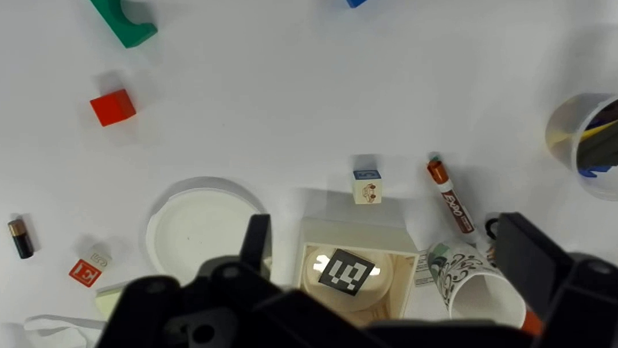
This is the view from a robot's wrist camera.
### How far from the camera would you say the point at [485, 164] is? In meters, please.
0.501 meters

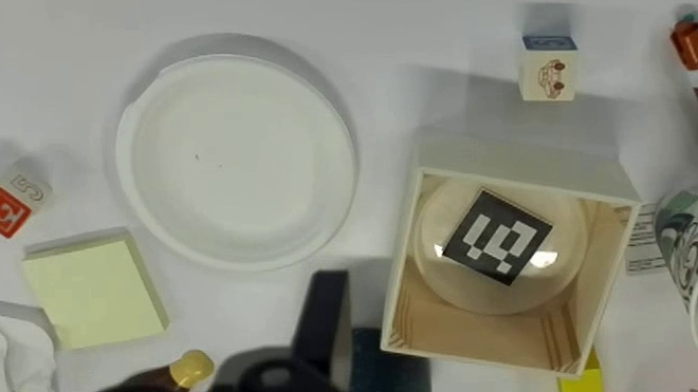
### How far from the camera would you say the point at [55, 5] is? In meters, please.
0.482 meters

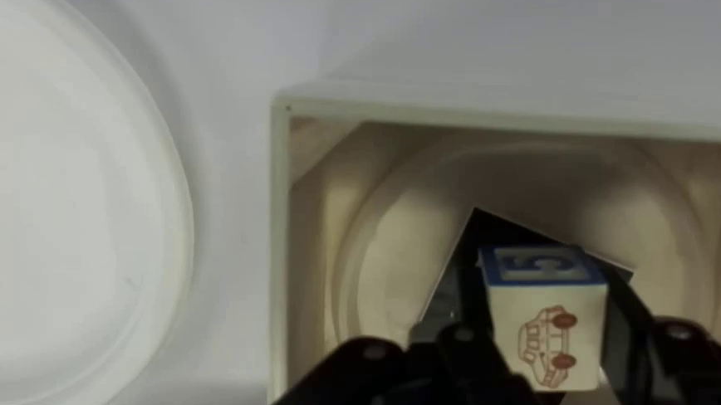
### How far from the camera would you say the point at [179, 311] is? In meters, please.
0.205 meters

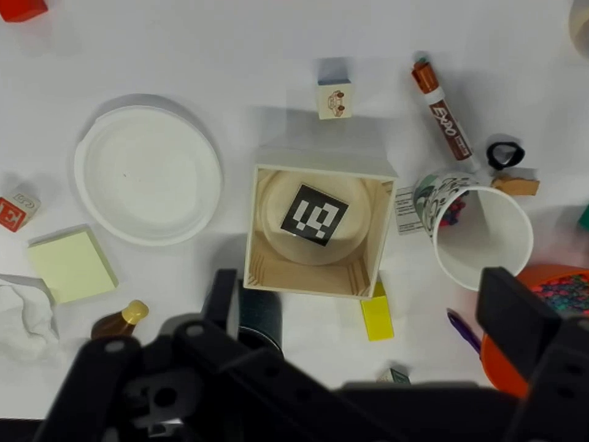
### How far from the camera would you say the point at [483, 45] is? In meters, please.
0.419 meters

